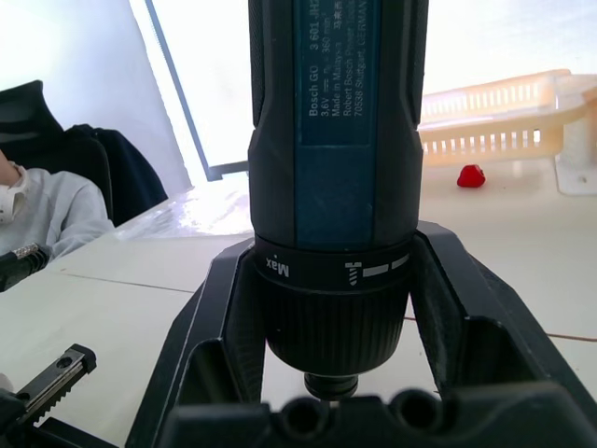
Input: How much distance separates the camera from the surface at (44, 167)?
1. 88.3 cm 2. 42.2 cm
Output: 1.
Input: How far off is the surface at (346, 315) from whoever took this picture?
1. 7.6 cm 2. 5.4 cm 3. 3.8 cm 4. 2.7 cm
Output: 1.
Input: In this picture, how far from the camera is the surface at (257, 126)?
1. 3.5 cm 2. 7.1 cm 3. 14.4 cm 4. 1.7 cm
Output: 2.
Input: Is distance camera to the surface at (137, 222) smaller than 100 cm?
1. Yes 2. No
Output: 1.
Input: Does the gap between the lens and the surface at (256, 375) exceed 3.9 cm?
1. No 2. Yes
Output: 2.
